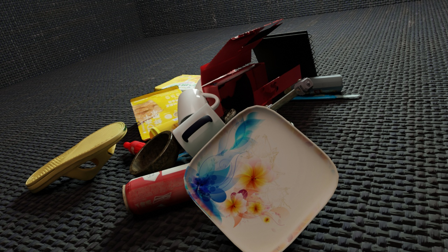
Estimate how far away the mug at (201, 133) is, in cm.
67.9
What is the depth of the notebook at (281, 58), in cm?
95.6
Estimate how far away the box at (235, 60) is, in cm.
83.0
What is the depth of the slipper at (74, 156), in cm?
75.5
